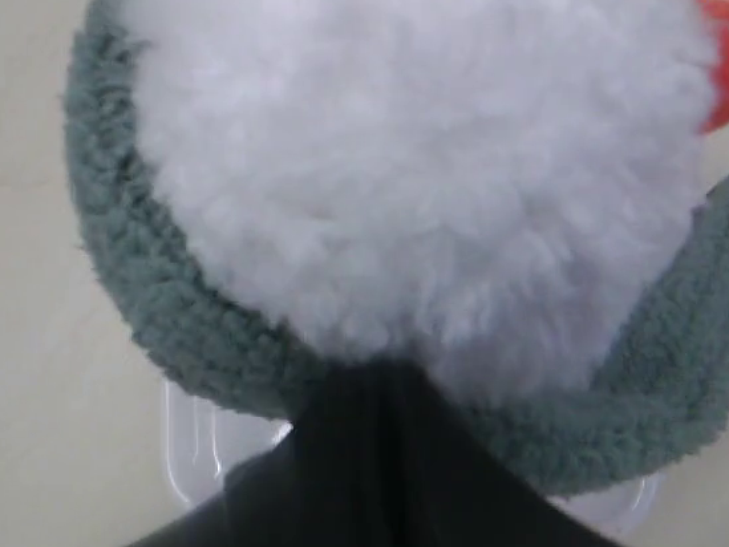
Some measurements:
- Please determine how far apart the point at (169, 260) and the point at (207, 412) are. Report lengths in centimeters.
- Approximately 18.8cm.
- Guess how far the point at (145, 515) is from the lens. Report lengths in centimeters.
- Estimated at 28.9cm.
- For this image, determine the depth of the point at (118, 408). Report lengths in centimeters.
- Estimated at 29.0cm.
